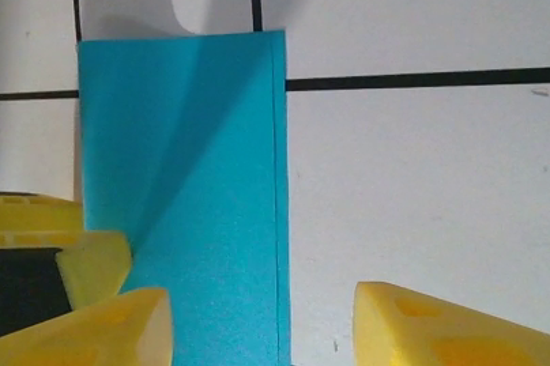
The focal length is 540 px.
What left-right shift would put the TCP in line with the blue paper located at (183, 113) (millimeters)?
27 mm left
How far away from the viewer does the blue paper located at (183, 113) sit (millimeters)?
206 mm
